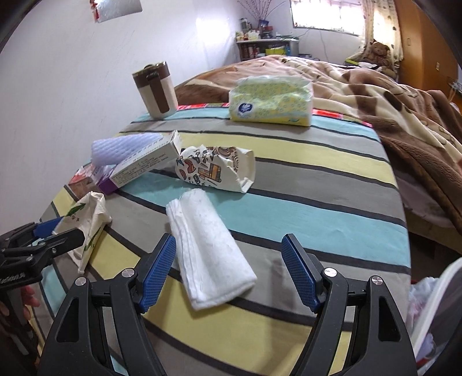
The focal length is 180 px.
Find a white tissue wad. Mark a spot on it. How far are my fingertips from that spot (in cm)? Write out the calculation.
Where the fingertips would meet: pixel (228, 240), depth ≈ 12.9 cm
White tissue wad: pixel (215, 272), depth ≈ 11.1 cm
Forward = object depth - fingertip depth = 11.1 - 12.9 = -1.8 cm
Right of the fingertips ≈ -0.9 cm
Down from the fingertips ≈ 1.8 cm
Straight-line distance = sqrt(forward^2 + right^2 + down^2) = sqrt((-1.8)^2 + (-0.9)^2 + 1.8^2) = 2.7 cm
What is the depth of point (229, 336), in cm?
9.0
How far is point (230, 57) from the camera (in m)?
1.704
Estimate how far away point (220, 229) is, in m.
0.133
